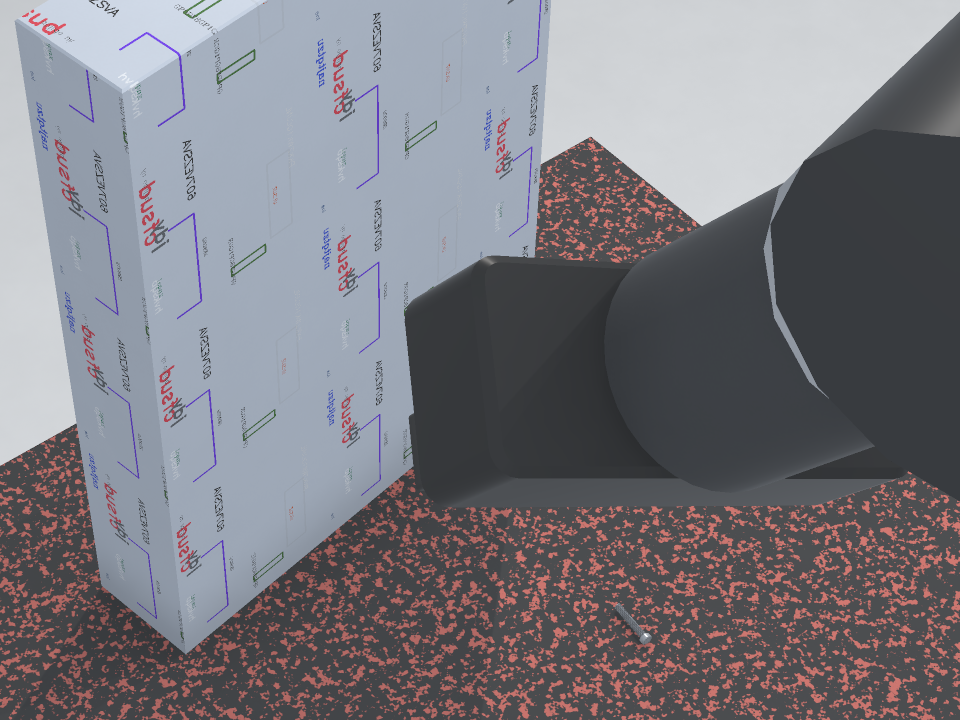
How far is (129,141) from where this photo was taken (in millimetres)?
724

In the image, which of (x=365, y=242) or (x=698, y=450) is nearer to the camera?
(x=698, y=450)

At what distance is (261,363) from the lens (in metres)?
0.855

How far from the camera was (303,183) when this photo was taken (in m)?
0.813

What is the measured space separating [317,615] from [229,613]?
0.035 metres

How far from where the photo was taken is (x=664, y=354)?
0.590 m

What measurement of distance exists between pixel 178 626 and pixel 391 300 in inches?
6.04

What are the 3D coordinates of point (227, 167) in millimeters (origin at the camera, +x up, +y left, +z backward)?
(64, 83, -772)

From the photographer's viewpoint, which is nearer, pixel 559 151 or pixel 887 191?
pixel 887 191

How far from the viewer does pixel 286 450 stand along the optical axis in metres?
0.903

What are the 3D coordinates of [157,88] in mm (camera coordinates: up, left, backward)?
(84, 100, -721)

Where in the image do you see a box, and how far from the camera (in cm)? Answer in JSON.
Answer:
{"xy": [263, 257], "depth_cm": 81.8}

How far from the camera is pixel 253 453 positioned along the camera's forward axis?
2.903ft

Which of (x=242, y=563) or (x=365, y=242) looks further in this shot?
(x=242, y=563)

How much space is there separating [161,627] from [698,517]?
229 mm

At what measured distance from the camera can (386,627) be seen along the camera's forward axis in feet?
3.084

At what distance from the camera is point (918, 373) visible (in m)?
0.497

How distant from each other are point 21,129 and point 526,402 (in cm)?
168.8
